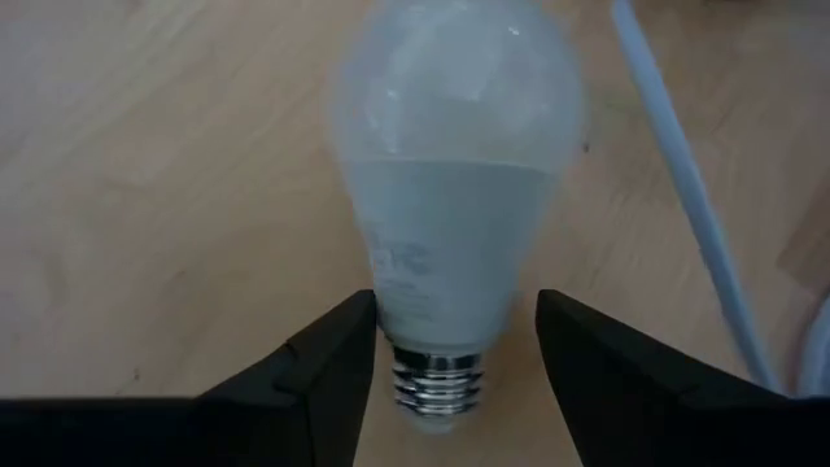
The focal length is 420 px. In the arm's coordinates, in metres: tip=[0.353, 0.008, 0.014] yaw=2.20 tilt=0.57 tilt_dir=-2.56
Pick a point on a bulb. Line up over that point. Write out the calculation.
Bulb: at (453, 195)
Where the gripper would land: (457, 310)
Error right in the picture ≈ -0.002 m
Error up in the picture ≈ 0.026 m
Picture right, in the arm's axes = (cos(yaw), sin(yaw)) = (cos(2.20), sin(2.20)) = (-0.589, 0.808)
Picture up, in the arm's axes = (-sin(yaw), cos(yaw)) = (-0.808, -0.589)
Move = error right × picture right + error up × picture up = -0.002 × (-0.589, 0.808) + 0.026 × (-0.808, -0.589) = (-0.020, -0.017) m
New position = tip + move = (0.353, 0.008) + (-0.020, -0.017) = (0.333, -0.009) m
Distance to move = √((-0.020)² + (-0.017)²) = 0.026 m
Lined up before the move (within 0.02 m)? 0.026 ≥ 0.02, so no
